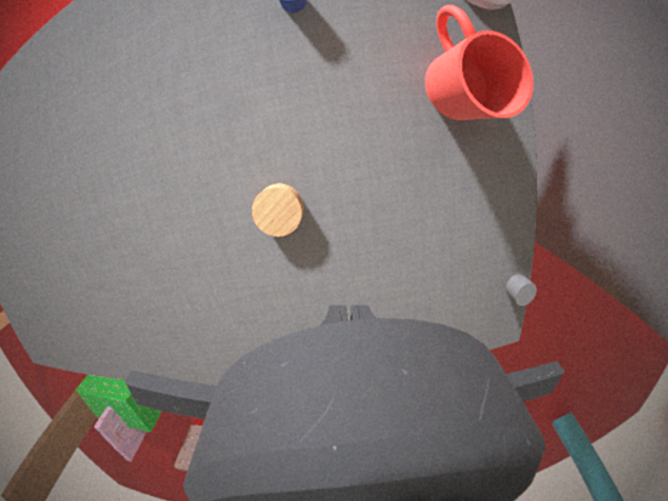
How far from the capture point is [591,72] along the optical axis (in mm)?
315

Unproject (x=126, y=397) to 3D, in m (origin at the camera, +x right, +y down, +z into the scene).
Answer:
(-1.119, 0.821, 1.184)

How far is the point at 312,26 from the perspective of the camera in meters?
0.225

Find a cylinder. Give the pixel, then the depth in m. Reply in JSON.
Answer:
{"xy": [278, 210], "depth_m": 0.275}

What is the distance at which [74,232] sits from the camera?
0.995 feet

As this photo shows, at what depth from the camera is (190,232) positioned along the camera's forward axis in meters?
0.305

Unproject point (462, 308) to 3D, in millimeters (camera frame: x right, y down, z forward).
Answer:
(164, 75, 345)

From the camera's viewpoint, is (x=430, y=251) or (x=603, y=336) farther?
(x=603, y=336)

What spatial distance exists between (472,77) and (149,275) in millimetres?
443

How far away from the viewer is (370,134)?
0.268m

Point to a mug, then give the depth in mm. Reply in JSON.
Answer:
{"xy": [483, 70], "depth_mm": 232}

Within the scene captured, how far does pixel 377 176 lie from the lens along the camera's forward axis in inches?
11.18

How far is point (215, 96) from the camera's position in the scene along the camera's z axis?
0.250 metres

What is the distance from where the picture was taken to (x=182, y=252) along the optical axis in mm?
315

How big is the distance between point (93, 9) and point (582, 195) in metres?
0.885

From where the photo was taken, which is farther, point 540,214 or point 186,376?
point 540,214

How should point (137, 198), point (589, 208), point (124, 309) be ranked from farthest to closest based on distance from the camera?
point (589, 208) → point (124, 309) → point (137, 198)

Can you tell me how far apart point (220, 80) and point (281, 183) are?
0.127 metres

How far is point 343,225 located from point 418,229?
0.266ft
